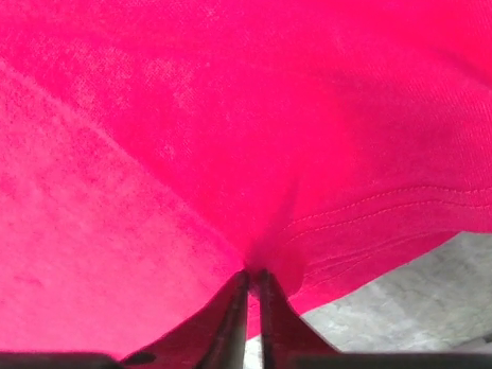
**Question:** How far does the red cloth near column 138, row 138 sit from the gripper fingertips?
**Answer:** 0.062 m.

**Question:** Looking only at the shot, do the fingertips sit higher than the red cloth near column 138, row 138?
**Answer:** No.

